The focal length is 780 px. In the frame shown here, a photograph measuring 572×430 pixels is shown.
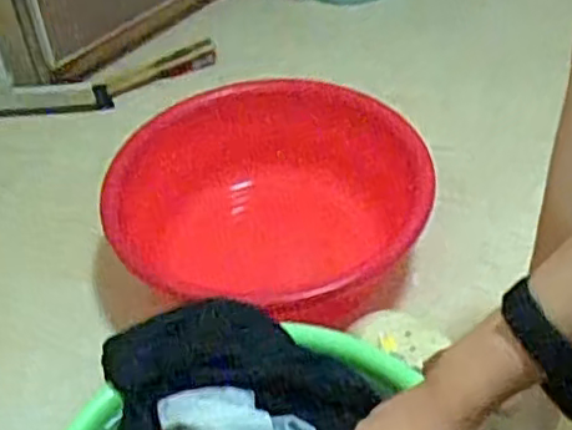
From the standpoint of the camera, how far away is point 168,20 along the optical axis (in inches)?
50.08

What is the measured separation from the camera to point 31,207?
41.97 inches

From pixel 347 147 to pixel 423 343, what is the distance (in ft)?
0.817

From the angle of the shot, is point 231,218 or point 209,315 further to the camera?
point 231,218

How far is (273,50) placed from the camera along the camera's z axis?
1.349 metres

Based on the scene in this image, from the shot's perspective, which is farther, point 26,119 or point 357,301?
point 26,119

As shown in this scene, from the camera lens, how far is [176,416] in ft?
2.011

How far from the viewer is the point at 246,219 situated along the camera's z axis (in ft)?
2.994

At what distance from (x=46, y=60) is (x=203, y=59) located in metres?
0.243

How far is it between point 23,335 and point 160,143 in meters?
0.272

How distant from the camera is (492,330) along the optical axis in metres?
0.470

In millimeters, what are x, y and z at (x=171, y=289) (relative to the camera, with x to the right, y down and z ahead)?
(-114, 75, 778)

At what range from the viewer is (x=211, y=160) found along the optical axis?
87.6cm

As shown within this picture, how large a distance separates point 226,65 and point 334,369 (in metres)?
0.684

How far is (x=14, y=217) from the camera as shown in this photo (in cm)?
106.5

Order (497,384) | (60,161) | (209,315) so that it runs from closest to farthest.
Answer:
(497,384), (209,315), (60,161)

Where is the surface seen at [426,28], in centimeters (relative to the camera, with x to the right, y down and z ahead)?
(27.8, -36.9, 153.6)

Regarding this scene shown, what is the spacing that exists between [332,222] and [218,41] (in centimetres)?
44.9

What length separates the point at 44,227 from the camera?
1069 millimetres

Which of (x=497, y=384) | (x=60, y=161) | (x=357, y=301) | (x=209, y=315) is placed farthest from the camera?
(x=60, y=161)

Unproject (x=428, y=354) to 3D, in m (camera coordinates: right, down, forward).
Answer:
(0.138, 0.136, 0.766)

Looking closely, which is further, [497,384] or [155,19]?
[155,19]

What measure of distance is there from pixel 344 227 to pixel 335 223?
0.055 feet
